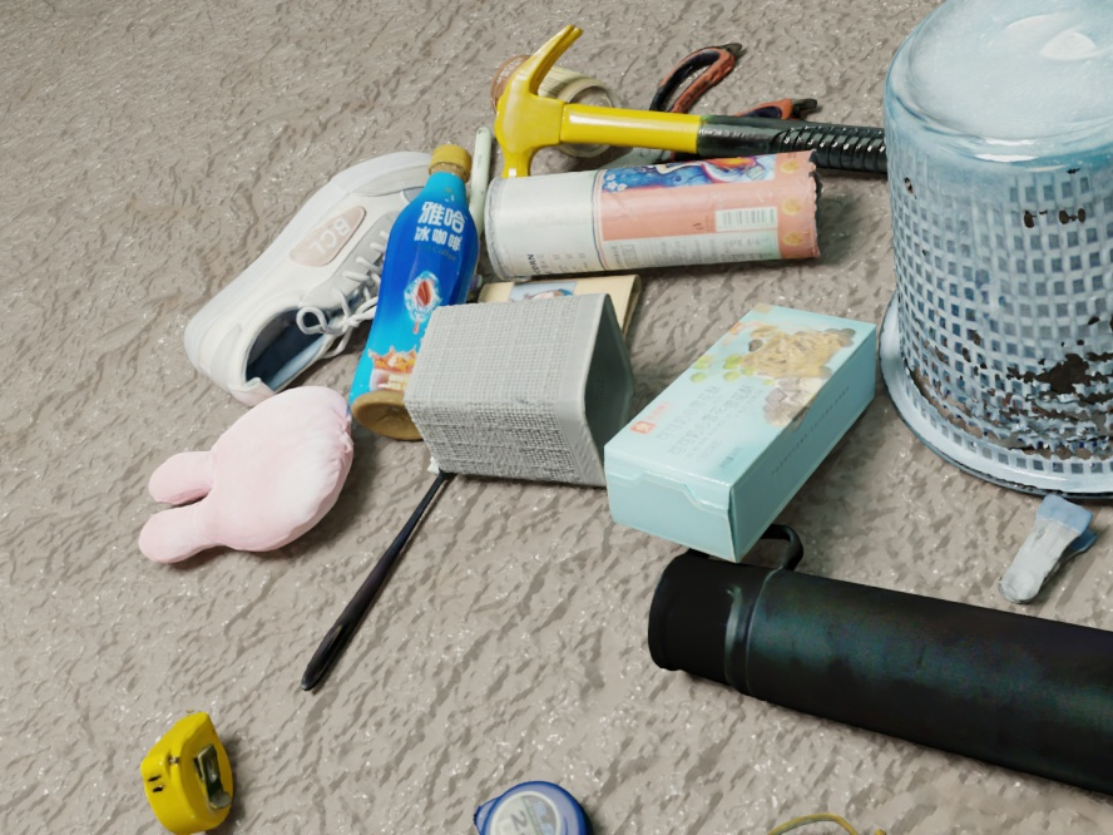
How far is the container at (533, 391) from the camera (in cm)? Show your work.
Edges: (404, 391), (632, 391)
True span ≈ 13.7 cm
Span in pixels = 632 − 404 = 228 px
Focal length ≈ 1150 px
Distance from the camera = focal length × true span / span in pixels = 1150 × 13.7 / 228 = 69.1 cm
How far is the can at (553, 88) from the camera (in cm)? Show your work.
Edges: (498, 66), (618, 106)
True span ≈ 9.8 cm
Span in pixels = √((618 − 498)² + (106 − 66)²) = 126 px
Distance from the camera = focal length × true span / span in pixels = 1150 × 9.8 / 126 = 89.4 cm
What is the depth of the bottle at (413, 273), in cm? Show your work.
Edges: (457, 145), (383, 436)
True span ≈ 20.6 cm
Span in pixels = √((457 − 383)² + (436 − 145)²) = 300 px
Distance from the camera = focal length × true span / span in pixels = 1150 × 20.6 / 300 = 79.0 cm
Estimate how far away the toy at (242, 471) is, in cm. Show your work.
Edges: (138, 548), (351, 421)
True span ≈ 16.4 cm
Span in pixels = √((351 − 138)² + (548 − 421)²) = 248 px
Distance from the camera = focal length × true span / span in pixels = 1150 × 16.4 / 248 = 76.0 cm
